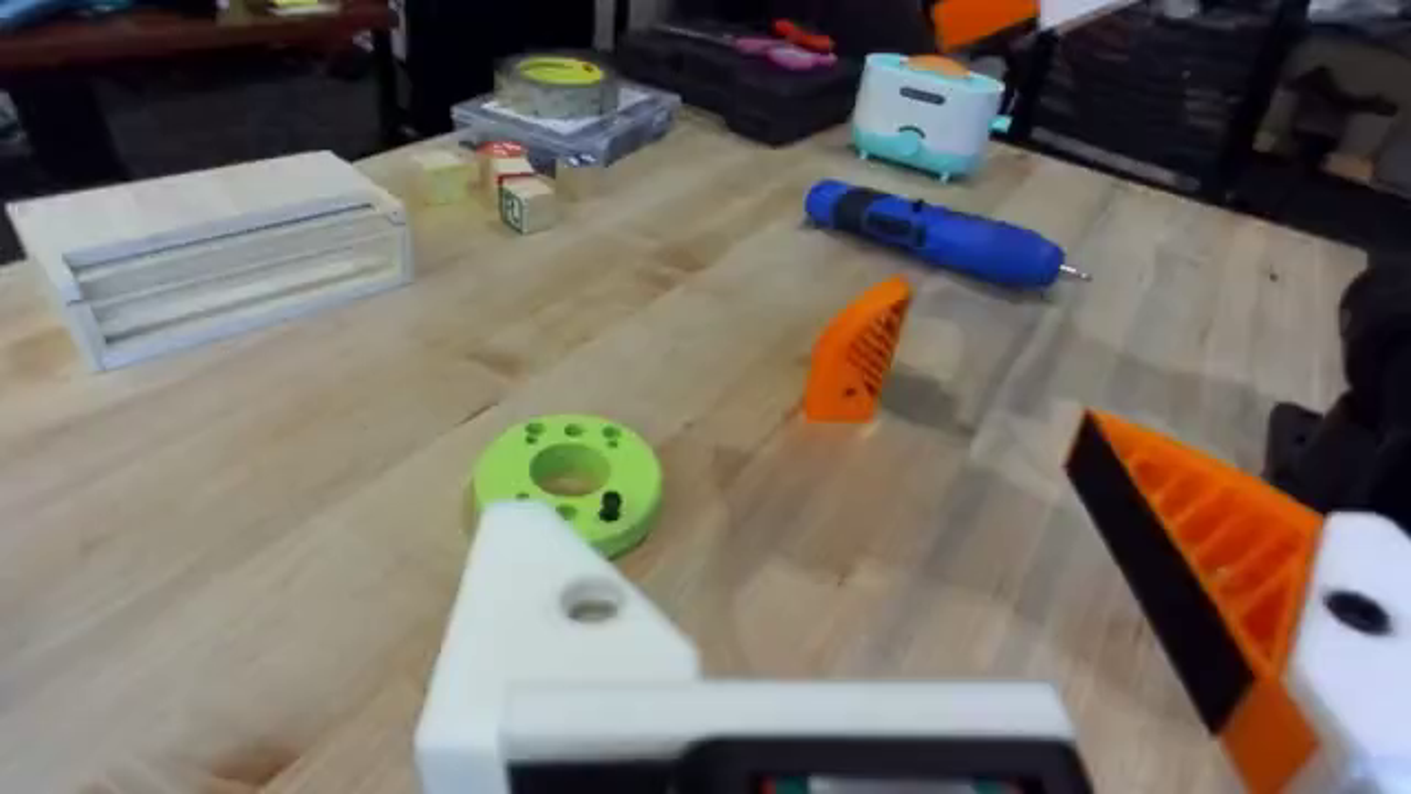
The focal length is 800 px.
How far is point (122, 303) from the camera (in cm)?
43.7
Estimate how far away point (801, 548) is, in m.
0.384
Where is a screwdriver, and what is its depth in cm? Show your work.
Location: (977, 245)
Opposite edges: (808, 196), (1089, 279)
Apparent size = √((1089 - 808)² + (279 - 196)²) = 293 px
Real size ≈ 23.7 cm
Depth = focal length × real size / apparent size = 800 × 23.7 / 293 = 64.7 cm
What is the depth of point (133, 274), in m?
0.435
